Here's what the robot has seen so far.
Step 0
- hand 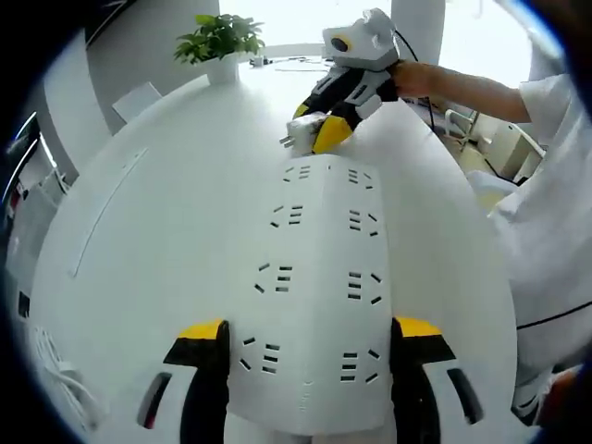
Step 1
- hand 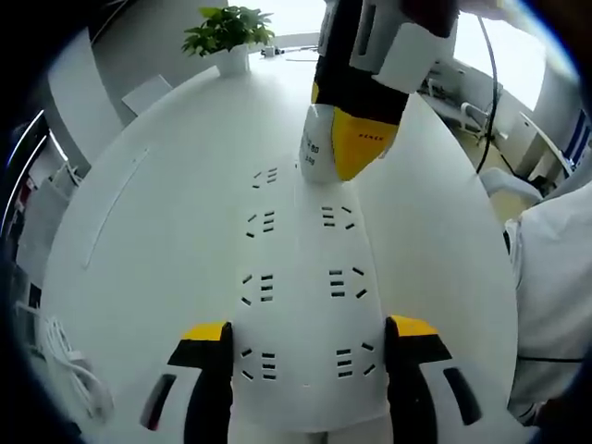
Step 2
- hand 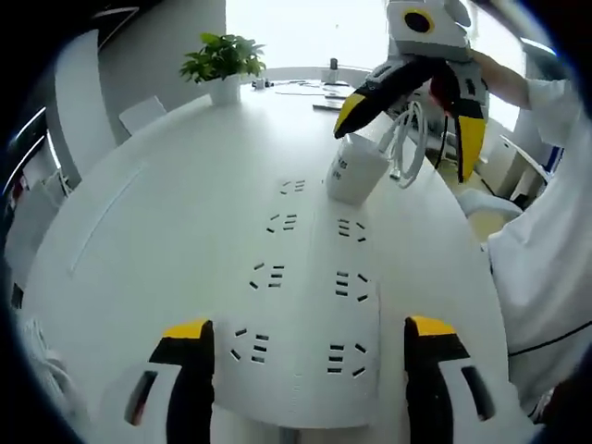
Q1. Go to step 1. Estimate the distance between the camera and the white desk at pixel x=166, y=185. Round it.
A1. I'd say 0.21 meters.

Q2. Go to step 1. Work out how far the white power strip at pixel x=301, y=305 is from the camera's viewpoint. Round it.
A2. 0.10 meters.

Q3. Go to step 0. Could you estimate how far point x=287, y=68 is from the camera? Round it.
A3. Around 0.64 meters.

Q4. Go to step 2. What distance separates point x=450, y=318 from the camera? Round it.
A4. Close to 0.12 meters.

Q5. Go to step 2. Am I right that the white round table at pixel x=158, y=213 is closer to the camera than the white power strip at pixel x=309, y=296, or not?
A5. no

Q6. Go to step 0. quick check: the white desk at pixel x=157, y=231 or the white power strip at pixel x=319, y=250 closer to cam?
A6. Looks like the white power strip.

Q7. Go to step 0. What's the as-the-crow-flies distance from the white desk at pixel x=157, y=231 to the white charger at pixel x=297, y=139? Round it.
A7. Close to 0.18 meters.

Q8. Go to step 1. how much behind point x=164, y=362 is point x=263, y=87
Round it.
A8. Depth difference is 0.27 meters.

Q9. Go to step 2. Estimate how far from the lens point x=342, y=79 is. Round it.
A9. About 1.47 meters from the camera.

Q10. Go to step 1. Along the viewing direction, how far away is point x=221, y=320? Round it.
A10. The camera is 0.12 meters from point x=221, y=320.

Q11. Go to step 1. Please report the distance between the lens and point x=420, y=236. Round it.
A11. 0.15 meters or so.

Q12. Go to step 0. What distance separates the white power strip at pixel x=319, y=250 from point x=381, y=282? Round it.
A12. I get 0.04 meters.

